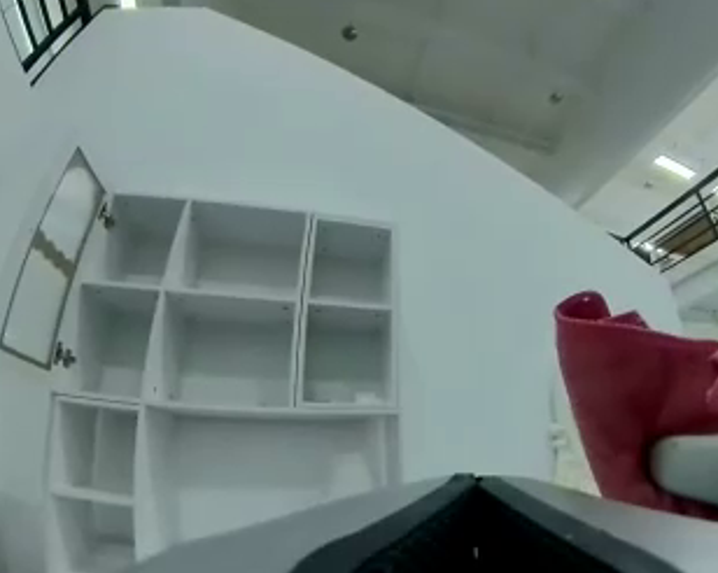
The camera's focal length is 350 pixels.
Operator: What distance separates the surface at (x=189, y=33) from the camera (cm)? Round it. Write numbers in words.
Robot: one hundred eighty-nine centimetres
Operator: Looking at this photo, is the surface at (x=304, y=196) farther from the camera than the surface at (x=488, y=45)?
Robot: no
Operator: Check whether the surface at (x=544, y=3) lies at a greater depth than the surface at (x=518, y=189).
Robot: yes
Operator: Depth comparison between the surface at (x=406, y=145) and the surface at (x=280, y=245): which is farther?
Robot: the surface at (x=406, y=145)
